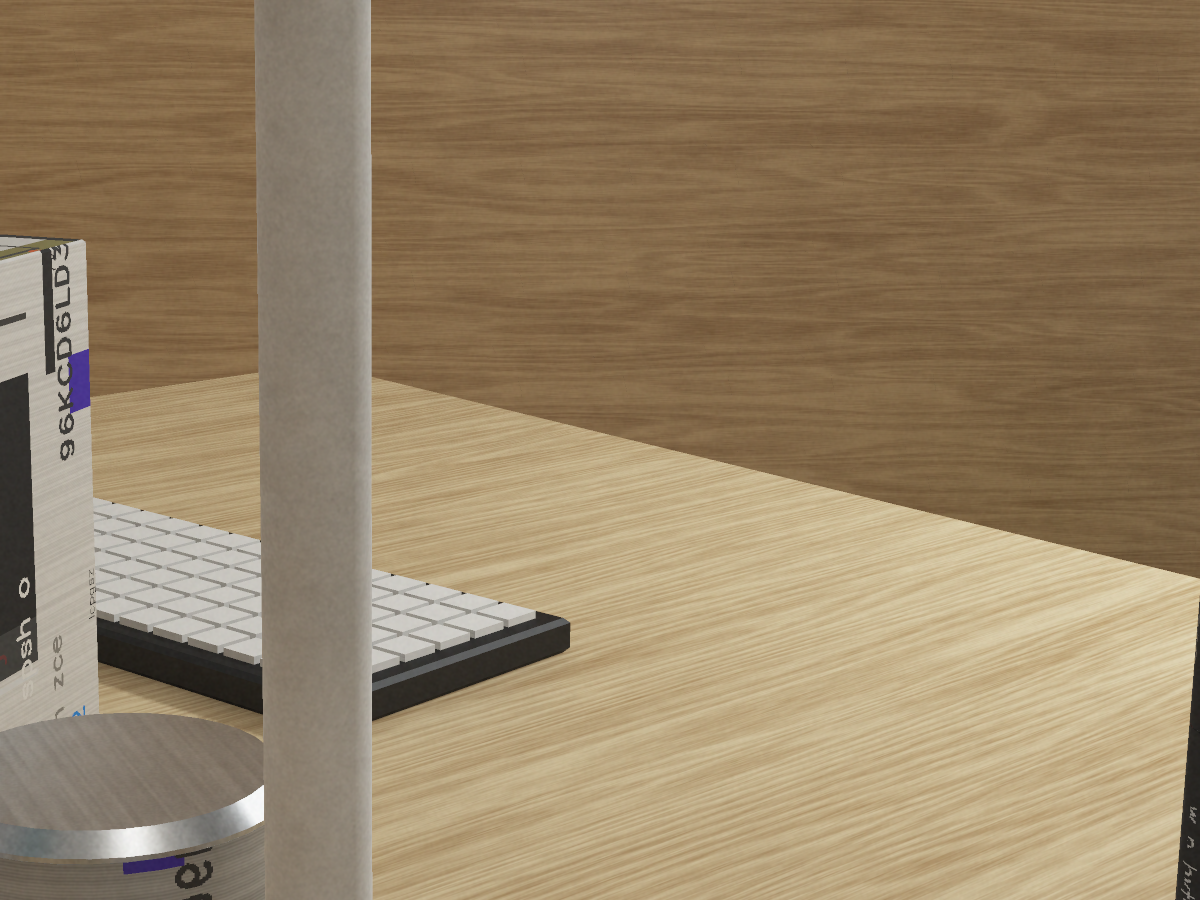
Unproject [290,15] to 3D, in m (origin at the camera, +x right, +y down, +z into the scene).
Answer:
(-0.039, -0.054, 0.293)

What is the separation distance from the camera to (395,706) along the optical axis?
83.1 cm

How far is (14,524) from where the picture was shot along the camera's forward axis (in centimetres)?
66.7

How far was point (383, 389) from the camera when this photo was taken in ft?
4.56

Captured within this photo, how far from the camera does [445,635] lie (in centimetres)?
86.8

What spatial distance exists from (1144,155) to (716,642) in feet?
8.76

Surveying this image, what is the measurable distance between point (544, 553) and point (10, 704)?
39.9 centimetres

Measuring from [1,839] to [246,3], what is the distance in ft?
9.48

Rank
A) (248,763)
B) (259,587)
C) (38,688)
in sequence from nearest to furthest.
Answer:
(248,763)
(38,688)
(259,587)

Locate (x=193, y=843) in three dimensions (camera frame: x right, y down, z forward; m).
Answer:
(-0.076, 0.074, 0.442)

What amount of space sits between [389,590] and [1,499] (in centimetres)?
28.3

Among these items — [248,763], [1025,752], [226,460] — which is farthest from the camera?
[226,460]

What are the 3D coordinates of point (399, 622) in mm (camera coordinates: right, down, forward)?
(-75, 65, 882)

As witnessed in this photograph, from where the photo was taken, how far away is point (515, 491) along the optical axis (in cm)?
115.4

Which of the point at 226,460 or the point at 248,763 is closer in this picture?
the point at 248,763

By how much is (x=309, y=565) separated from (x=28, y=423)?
383mm

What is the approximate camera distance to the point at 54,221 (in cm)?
325.4

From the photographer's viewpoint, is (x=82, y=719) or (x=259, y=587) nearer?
(x=82, y=719)

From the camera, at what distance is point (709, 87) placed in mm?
3329

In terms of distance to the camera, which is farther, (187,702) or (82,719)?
(187,702)

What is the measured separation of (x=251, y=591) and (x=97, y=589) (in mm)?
60

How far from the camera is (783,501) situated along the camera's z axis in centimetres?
114.6

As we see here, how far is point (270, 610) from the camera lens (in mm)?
313
